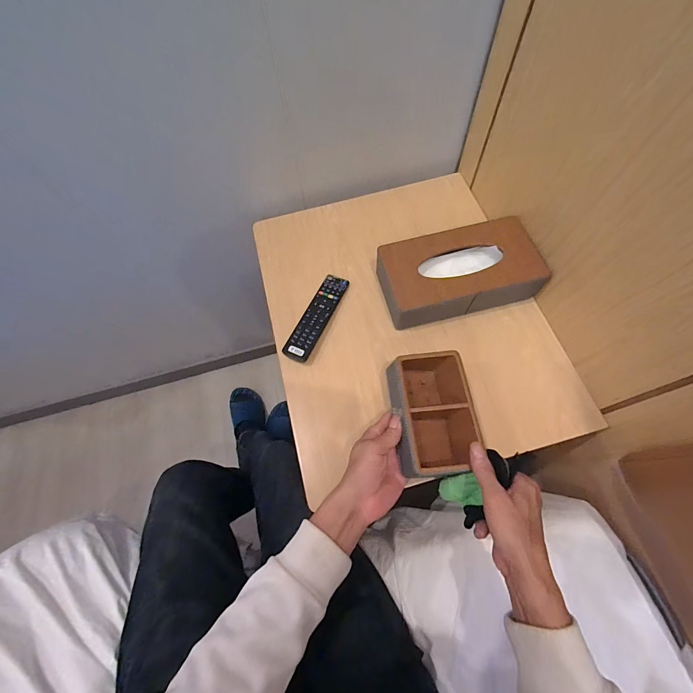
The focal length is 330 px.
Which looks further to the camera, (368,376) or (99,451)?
(99,451)

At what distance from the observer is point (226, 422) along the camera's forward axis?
1204 millimetres

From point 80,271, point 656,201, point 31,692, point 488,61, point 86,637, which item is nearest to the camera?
point 656,201

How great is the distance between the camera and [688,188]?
1.068 ft

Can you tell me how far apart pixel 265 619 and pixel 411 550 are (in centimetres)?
29.0

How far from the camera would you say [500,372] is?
52.9 centimetres

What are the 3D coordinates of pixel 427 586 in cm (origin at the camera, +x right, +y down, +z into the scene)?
(12.1, 36.2, 49.6)

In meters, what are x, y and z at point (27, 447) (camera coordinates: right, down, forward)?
(-1.220, 0.386, 1.260)

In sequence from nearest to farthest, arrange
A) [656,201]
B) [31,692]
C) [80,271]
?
1. [656,201]
2. [31,692]
3. [80,271]

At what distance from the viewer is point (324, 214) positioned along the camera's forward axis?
27.00 inches

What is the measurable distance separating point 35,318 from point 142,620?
3.686ft

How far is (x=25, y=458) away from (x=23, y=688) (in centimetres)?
117.9

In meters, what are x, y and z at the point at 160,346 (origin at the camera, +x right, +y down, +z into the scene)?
(-0.694, -0.002, 1.229)

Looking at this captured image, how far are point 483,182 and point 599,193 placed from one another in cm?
25.9

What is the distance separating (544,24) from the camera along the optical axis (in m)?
0.426

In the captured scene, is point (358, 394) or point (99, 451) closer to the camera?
point (358, 394)

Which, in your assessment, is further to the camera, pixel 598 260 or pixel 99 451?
pixel 99 451

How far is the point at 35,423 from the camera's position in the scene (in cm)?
131.1

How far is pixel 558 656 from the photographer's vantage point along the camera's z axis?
0.296 meters

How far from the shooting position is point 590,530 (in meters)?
0.482

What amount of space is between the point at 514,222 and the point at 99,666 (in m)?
0.906

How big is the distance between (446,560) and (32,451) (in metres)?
1.553

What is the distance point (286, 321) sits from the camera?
57.0 centimetres
